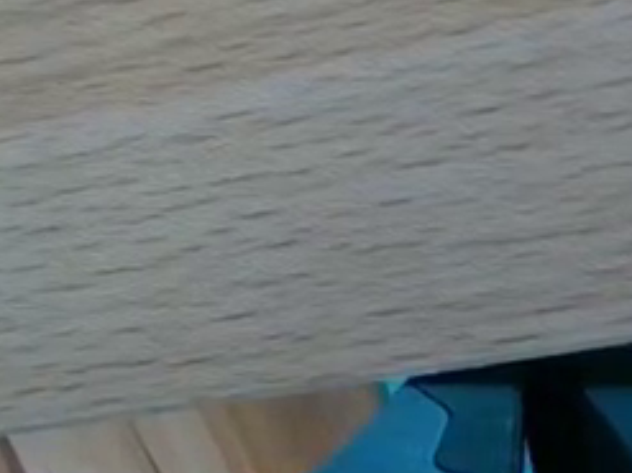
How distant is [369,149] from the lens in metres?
0.08

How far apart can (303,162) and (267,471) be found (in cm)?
17.7

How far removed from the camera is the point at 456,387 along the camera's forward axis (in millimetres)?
75

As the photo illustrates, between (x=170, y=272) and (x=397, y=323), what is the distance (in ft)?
0.07

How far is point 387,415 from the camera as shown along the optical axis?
70mm

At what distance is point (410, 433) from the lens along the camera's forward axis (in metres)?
0.07

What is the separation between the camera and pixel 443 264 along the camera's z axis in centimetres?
7.6

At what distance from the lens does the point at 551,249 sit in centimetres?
7.3

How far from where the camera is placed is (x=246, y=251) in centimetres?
8.1

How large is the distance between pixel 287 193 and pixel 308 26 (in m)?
0.02

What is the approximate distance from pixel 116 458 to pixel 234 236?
0.19 m

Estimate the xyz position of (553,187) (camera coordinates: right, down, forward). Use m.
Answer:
(0.021, -0.004, 0.073)

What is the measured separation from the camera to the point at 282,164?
7.9 cm

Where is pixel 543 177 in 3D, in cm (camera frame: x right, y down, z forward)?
(2.1, -0.5, 7.3)

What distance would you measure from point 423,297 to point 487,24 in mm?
26

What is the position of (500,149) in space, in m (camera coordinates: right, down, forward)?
(0.017, -0.008, 0.073)

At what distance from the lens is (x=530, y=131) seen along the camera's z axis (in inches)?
2.86
